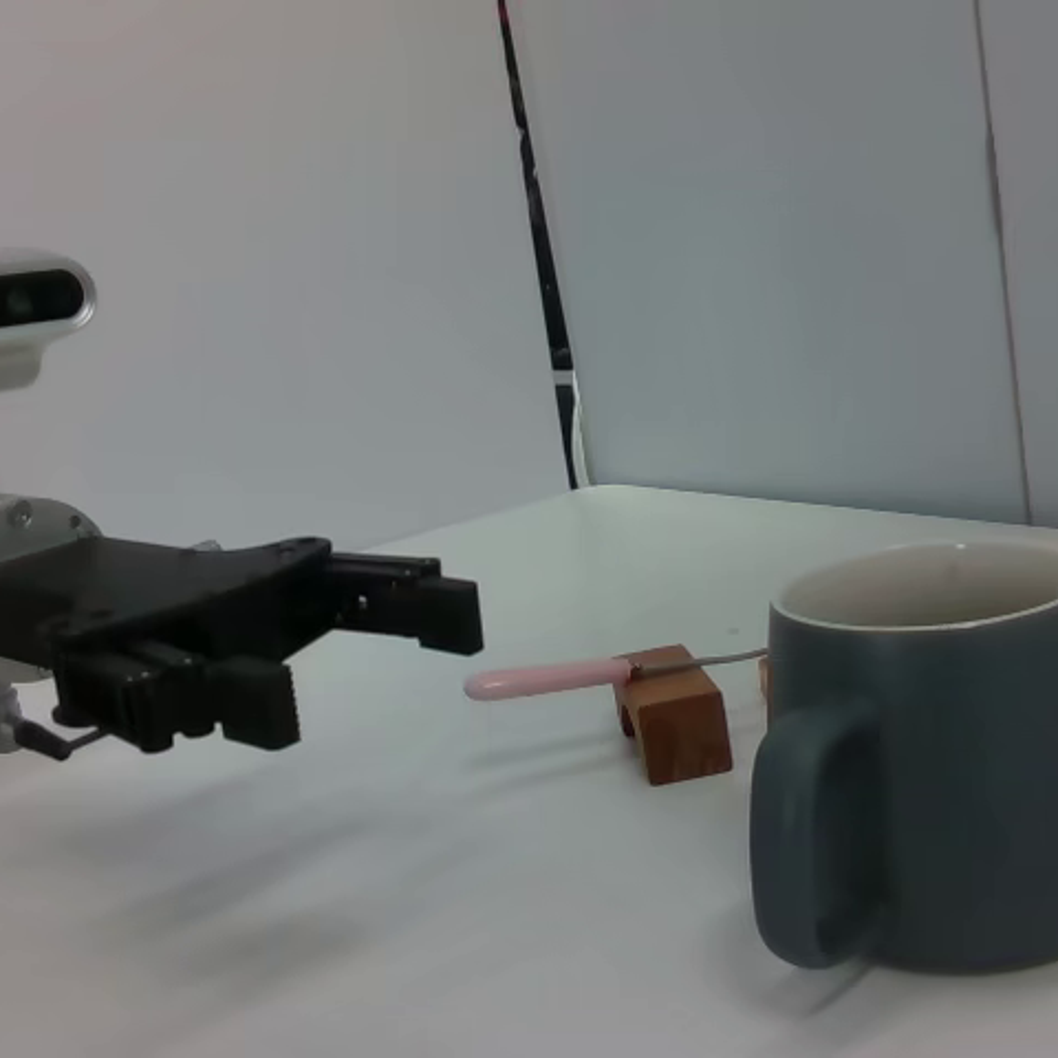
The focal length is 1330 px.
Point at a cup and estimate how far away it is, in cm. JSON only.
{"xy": [957, 757], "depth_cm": 30.2}
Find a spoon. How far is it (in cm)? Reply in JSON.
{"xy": [583, 668], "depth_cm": 47.7}
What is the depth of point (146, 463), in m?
0.868
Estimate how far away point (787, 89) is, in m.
0.782
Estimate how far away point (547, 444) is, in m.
1.030
